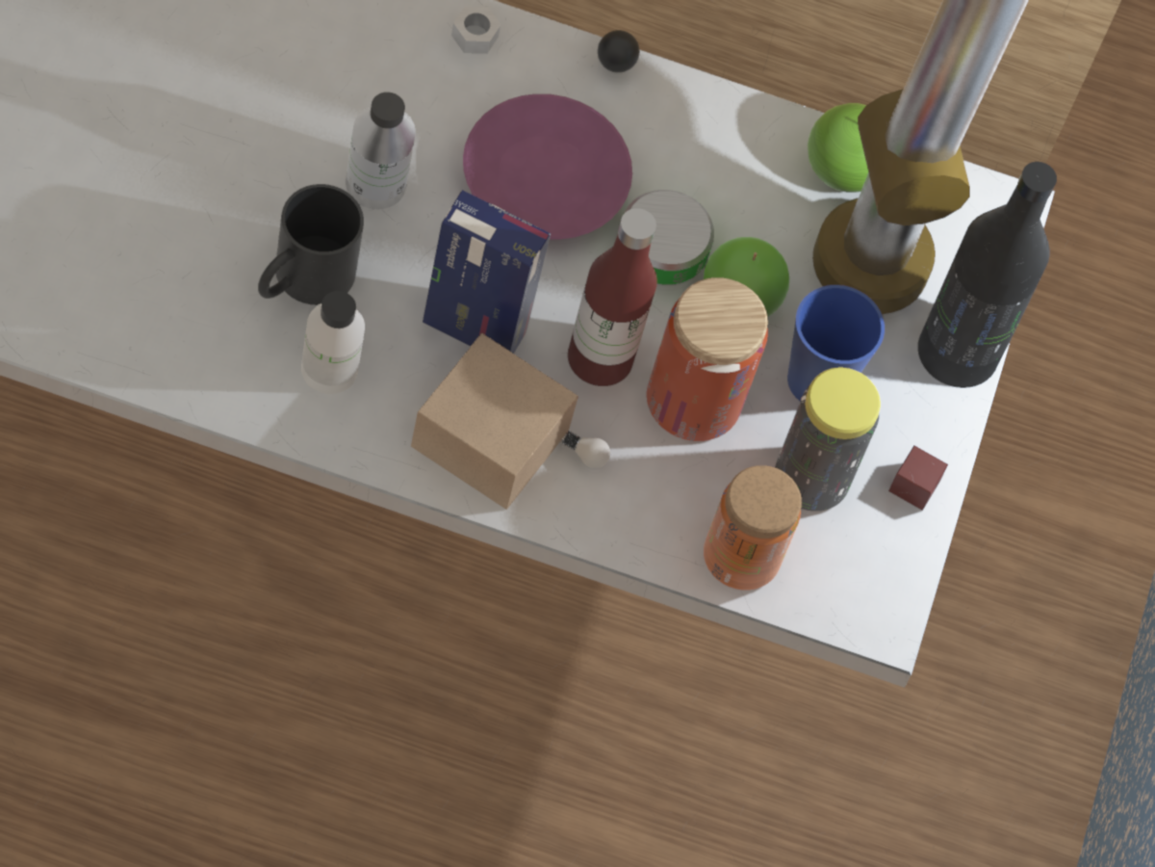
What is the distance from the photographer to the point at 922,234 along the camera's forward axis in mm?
3287

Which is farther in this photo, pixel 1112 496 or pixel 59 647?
pixel 1112 496

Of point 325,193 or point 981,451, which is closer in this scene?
point 325,193

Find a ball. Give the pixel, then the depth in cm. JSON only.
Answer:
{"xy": [618, 51], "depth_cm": 333.5}

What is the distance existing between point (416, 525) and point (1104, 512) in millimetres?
759

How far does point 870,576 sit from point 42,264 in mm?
782

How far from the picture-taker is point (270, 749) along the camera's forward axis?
12.099 feet

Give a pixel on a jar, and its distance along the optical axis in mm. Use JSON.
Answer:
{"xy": [830, 436], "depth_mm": 3060}

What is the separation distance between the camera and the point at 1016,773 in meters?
3.788

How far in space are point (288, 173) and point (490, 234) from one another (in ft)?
0.939

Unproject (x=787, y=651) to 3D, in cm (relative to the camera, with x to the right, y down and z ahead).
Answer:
(22.3, 23.1, 381.9)

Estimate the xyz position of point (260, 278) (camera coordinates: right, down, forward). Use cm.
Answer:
(-27.7, -13.5, 314.4)

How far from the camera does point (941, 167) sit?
121.76 inches

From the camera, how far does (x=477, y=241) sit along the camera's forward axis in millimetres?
3060

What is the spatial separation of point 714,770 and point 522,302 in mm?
810

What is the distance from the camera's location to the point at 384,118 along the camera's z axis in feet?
10.358

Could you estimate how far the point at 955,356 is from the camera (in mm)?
3214

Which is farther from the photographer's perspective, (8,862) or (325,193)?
(8,862)

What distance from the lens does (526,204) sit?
3.282m
